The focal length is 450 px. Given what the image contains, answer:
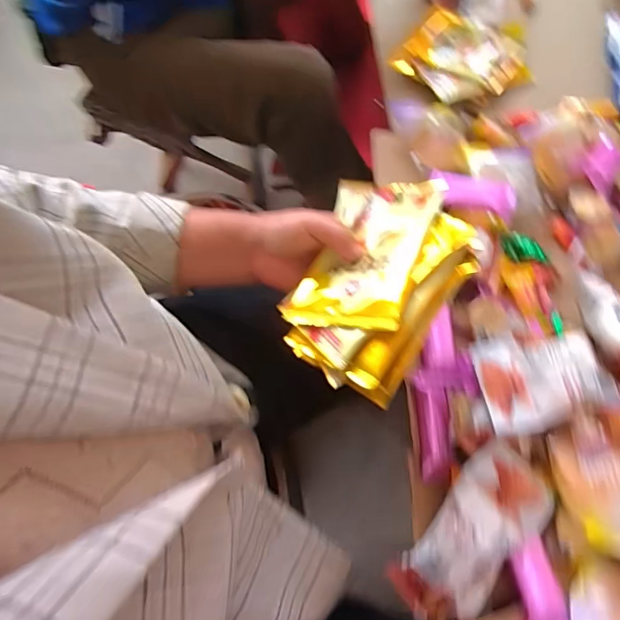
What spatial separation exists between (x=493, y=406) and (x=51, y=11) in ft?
2.925

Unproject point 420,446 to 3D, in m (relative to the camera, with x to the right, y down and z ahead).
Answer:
(0.106, 0.124, 0.416)

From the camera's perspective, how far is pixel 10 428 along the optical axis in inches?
9.39

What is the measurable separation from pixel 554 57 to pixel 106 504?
2.650ft

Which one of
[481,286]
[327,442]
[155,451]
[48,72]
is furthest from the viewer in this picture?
[48,72]

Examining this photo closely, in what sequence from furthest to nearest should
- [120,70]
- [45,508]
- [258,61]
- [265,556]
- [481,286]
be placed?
[120,70]
[258,61]
[481,286]
[265,556]
[45,508]

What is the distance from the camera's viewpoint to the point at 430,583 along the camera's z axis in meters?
0.364

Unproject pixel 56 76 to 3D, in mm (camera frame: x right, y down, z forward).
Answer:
(-926, -888, 1803)

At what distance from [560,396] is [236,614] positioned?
30.5 centimetres

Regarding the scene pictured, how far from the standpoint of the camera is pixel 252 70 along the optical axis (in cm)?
66.9

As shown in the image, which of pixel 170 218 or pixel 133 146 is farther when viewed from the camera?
pixel 133 146

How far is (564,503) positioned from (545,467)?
37mm

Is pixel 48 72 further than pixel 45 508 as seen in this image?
Yes

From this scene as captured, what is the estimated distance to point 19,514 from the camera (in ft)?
0.795

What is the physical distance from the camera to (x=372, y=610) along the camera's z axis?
47.8 cm

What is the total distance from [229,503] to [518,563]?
239 mm

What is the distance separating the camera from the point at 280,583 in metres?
0.385

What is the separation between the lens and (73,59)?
0.844 m

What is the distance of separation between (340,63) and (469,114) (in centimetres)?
60.3

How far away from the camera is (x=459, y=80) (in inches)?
22.87

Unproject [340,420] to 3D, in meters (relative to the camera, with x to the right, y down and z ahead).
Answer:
(0.071, 0.215, 0.917)

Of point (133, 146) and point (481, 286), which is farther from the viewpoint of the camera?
point (133, 146)

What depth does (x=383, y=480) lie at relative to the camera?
85.1 centimetres
